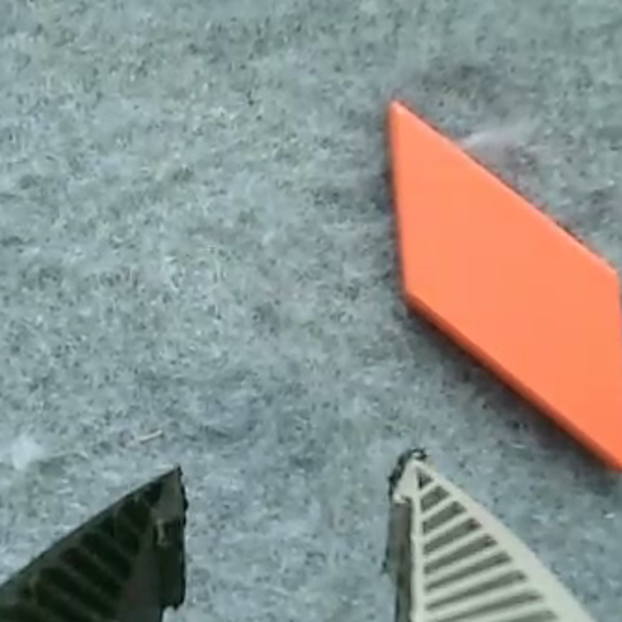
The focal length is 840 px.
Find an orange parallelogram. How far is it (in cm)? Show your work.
Location: (492, 270)
Endpoints: (464, 346), (559, 228)
Size in pixels = √((559 − 464)² + (346 − 228)²) = 151 px
Actual size ≈ 2.5 cm
Depth = focal length × actual size / size in pixels = 840 × 2.5 / 151 = 13.9 cm
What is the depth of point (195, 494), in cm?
15.5
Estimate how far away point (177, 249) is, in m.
0.158
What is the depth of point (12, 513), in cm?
16.0
